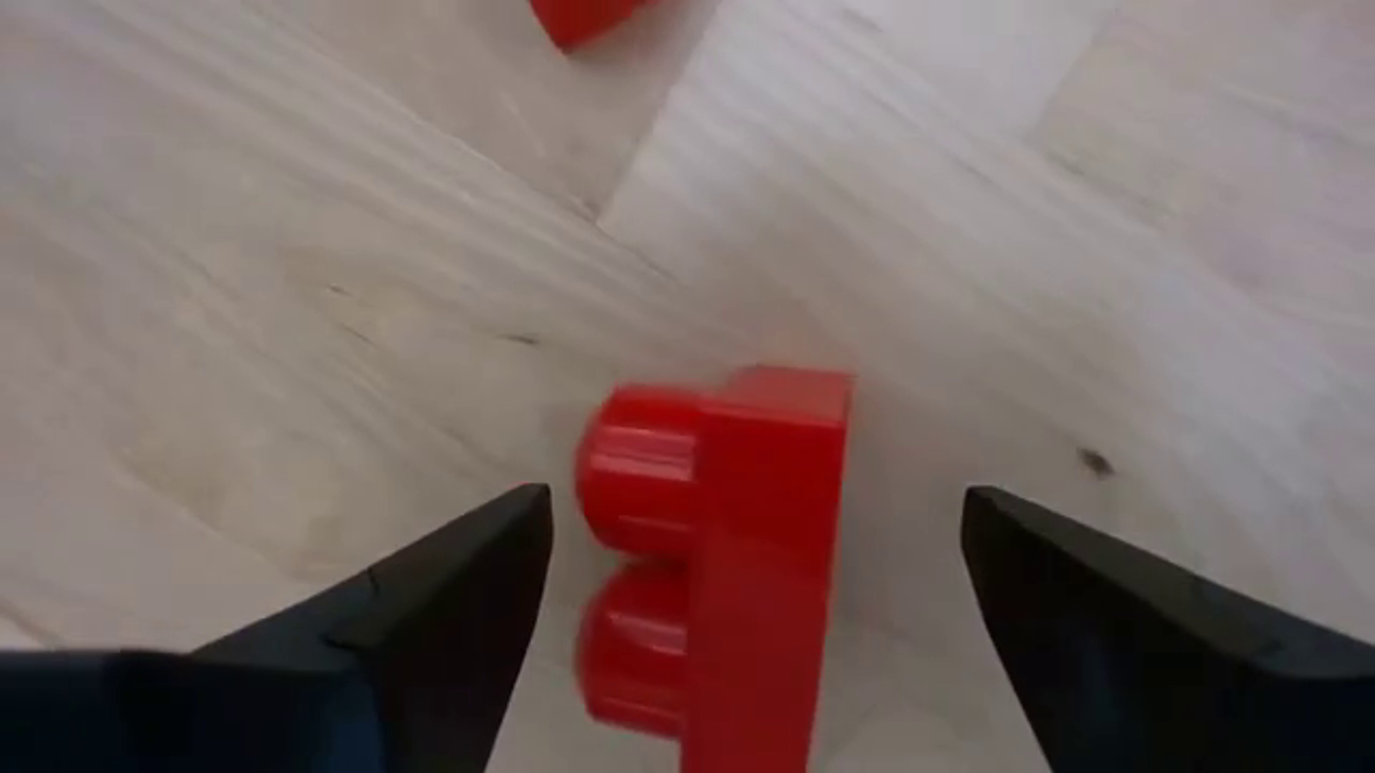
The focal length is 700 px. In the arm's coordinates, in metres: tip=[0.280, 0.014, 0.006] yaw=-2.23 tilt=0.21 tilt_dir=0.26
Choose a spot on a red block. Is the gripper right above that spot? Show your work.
Red block: at (710, 464)
Where the gripper would land: (762, 507)
Offset right in the image: about -0.006 m
Offset up in the image: about 0.012 m
Image right, in the arm's axes = (cos(yaw), sin(yaw)) = (cos(-2.23), sin(-2.23)) = (-0.612, -0.790)
Image up, in the arm's axes = (-sin(yaw), cos(yaw)) = (0.790, -0.612)
Move = offset right * image right + offset up * image up = -0.006 * (-0.612, -0.790) + 0.012 * (0.790, -0.612) = (0.013, -0.003) m
New position = tip + move = (0.280, 0.014) + (0.013, -0.003) = (0.293, 0.011) m
Distance to move = sqrt(0.013^2 + (-0.003)^2) = 0.013 m
Lined up (within 0.02 m)? 0.013 < 0.02, so yes
